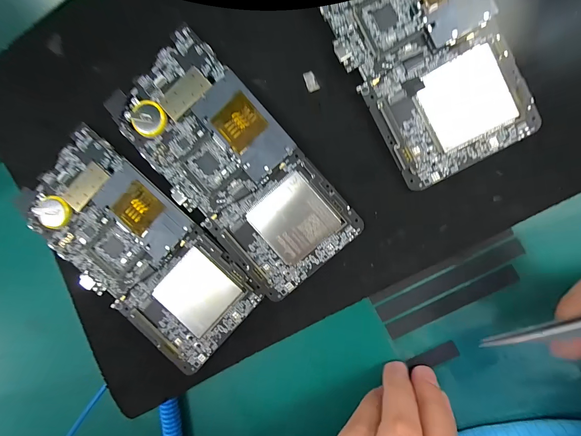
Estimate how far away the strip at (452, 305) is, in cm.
16.5
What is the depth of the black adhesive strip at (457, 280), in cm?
16.7
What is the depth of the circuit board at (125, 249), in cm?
16.9
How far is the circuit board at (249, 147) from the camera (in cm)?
16.1
